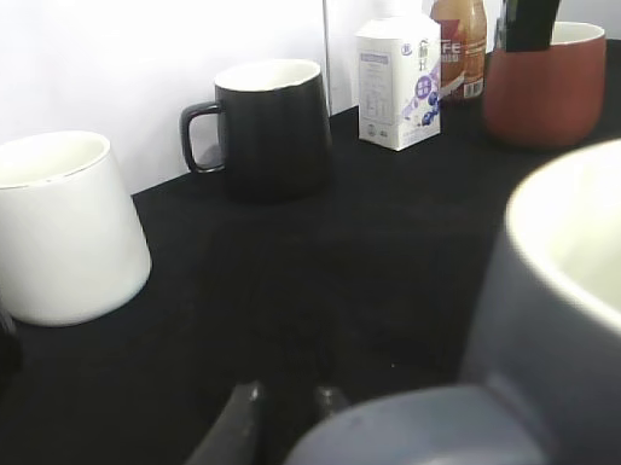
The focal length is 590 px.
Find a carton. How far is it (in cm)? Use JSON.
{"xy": [399, 82], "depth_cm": 47.5}
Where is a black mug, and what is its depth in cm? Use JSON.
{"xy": [268, 127], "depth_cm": 41.9}
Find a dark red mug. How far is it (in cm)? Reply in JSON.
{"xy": [546, 79], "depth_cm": 43.9}
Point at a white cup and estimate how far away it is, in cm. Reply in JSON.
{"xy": [57, 230], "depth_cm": 31.0}
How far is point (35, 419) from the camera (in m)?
0.27
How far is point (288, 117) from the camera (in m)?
0.42
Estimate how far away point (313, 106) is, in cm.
42.7
